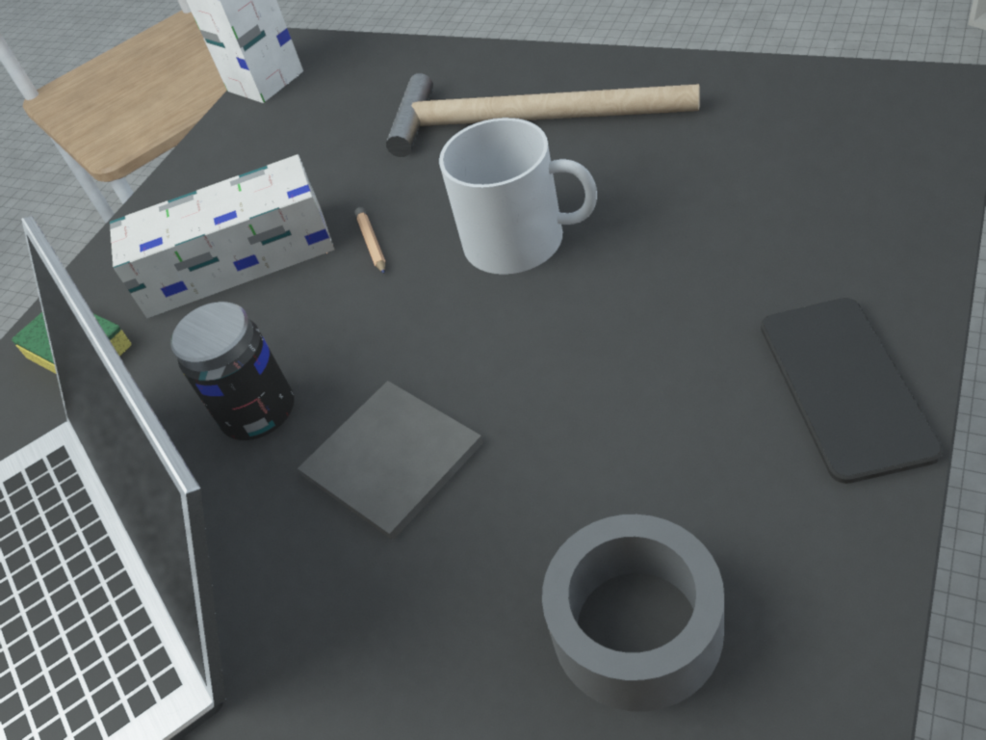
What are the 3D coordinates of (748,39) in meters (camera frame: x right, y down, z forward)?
(0.649, -0.838, 2.389)

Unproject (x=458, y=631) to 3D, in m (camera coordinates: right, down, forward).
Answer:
(-0.023, 0.172, 0.619)

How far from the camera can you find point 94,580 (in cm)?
68.3

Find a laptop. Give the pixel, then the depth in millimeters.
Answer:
(101,554), 697 millimeters

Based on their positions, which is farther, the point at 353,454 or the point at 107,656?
the point at 353,454

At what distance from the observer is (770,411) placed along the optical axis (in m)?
0.686

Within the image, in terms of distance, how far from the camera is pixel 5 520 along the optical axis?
73.5 centimetres

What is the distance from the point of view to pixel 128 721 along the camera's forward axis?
607 millimetres

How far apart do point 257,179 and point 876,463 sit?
1.929 feet

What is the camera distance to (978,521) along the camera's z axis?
4.752 feet

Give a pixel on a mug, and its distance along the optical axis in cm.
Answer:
(511,208), 77.6 cm

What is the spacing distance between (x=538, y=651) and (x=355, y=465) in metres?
0.204

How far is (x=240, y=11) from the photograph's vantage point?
1019 mm

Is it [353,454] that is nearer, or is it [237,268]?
[353,454]

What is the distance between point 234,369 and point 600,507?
0.938 ft

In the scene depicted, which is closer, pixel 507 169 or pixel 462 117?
pixel 507 169

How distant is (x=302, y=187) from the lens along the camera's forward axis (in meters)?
0.856

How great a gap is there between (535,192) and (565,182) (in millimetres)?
129

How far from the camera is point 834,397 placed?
67.4 cm
